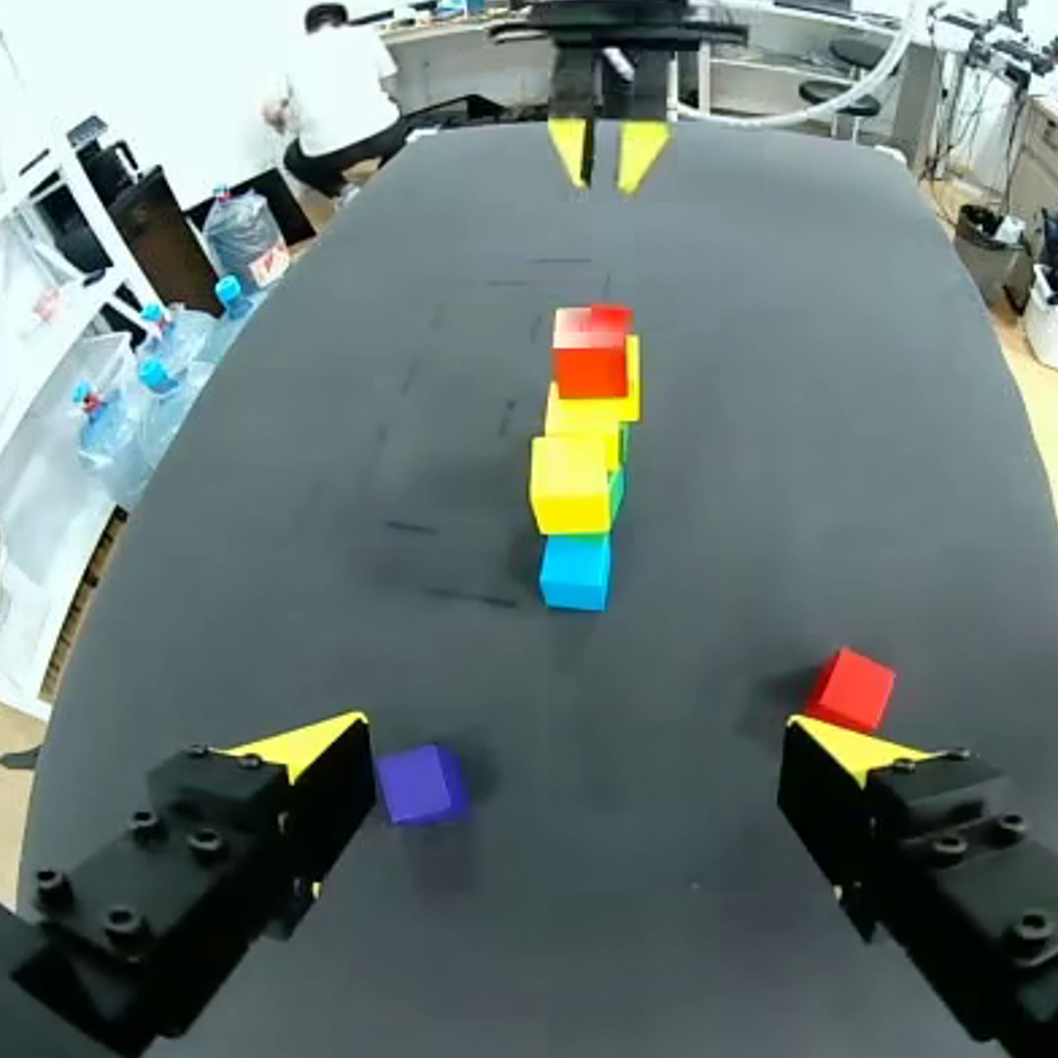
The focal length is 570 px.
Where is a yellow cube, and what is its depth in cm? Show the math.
Pixel: (568, 465)
Endpoints: (570, 435), (570, 533)
Apparent size = 533 − 435 = 98 px
True size ≈ 4.0 cm
Distance from the camera = focal length × true size ÷ apparent size = 570 × 4.0 ÷ 98 = 23.3 cm
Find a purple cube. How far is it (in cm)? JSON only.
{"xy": [419, 781], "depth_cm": 22.3}
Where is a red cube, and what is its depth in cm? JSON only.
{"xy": [851, 694], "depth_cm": 22.3}
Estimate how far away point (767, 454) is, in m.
0.328
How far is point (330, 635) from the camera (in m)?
0.293
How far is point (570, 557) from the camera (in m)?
0.270
